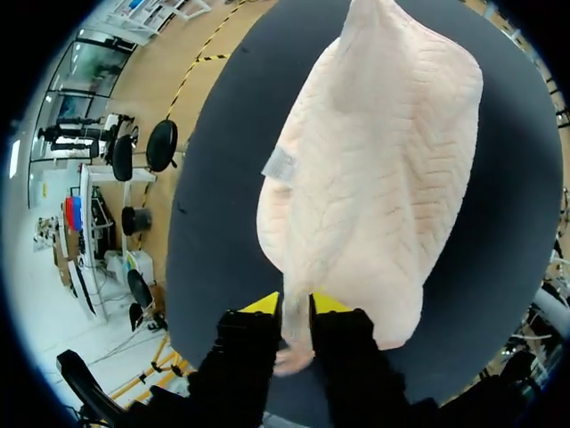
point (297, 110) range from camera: 170 millimeters
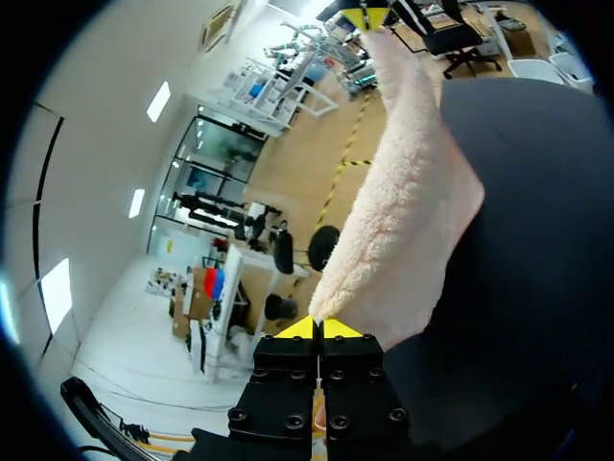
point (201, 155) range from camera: 3717 millimeters
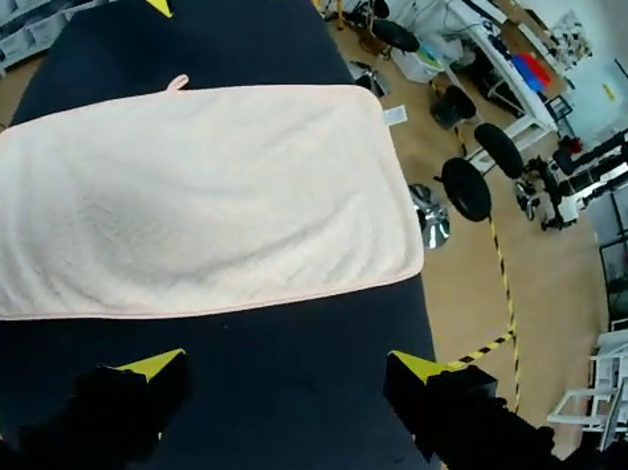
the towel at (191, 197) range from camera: 323 millimeters
